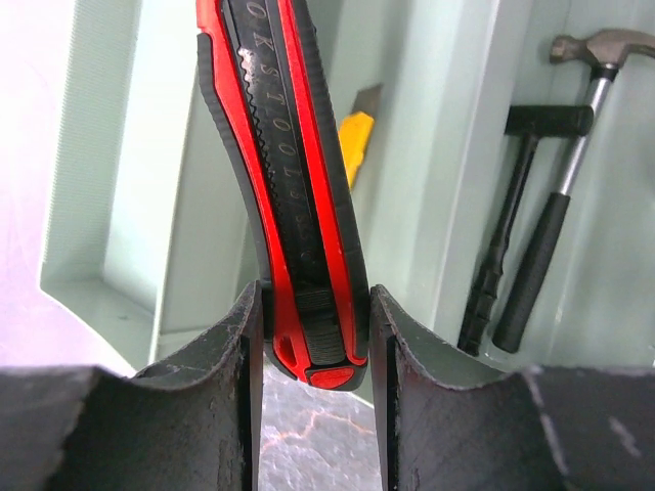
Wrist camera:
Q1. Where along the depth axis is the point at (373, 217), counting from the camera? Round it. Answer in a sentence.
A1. The depth of the point at (373, 217) is 0.25 m.

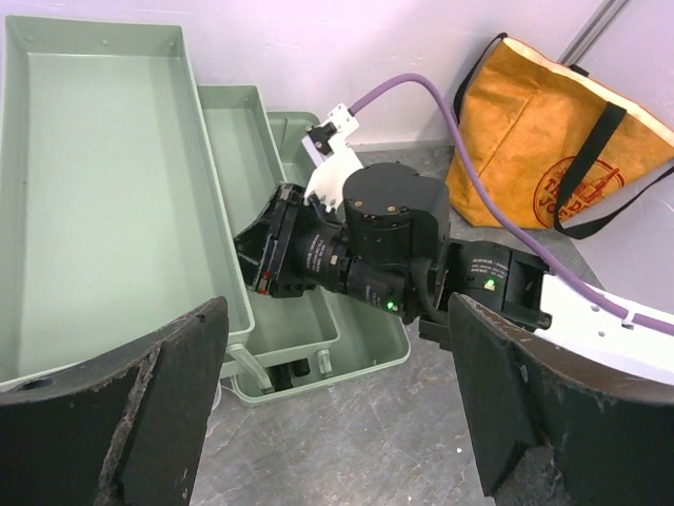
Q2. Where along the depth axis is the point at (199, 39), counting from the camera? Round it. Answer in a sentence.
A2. The depth of the point at (199, 39) is 0.56 m.

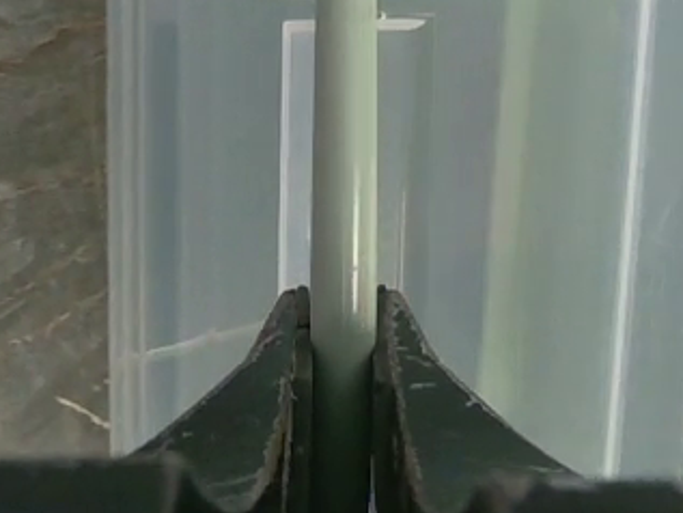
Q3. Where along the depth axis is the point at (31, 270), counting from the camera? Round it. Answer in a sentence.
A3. The depth of the point at (31, 270) is 0.34 m.

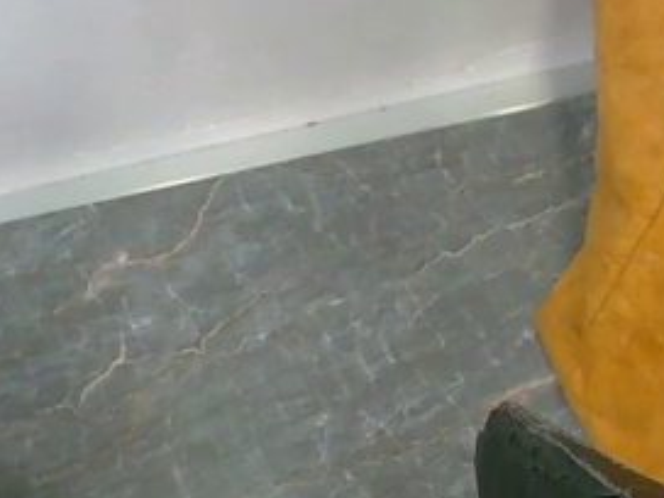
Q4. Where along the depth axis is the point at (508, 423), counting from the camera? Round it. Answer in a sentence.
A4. The depth of the point at (508, 423) is 0.14 m.

